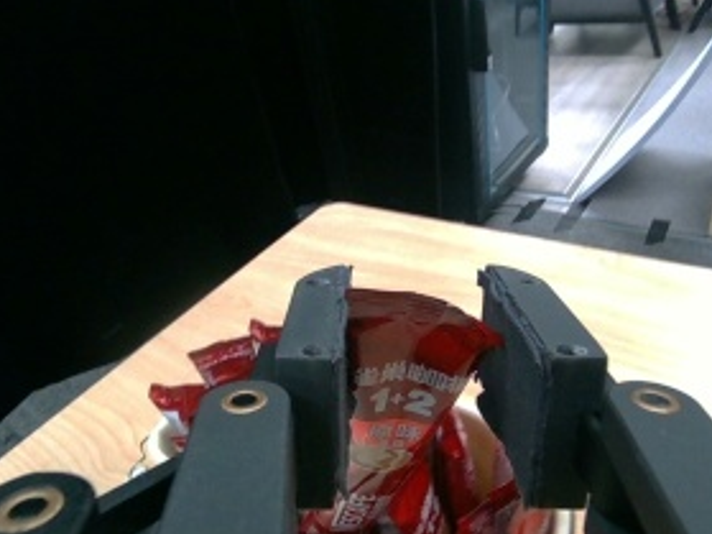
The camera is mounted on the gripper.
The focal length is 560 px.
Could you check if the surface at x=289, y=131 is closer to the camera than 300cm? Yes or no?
yes
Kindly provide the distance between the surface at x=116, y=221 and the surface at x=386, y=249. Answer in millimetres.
about 893mm
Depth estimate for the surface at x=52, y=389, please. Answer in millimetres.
about 1204mm
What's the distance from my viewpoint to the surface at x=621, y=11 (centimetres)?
about 290.4cm
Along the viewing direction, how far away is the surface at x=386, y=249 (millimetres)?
about 565mm
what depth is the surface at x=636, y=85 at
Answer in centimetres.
about 255.4cm
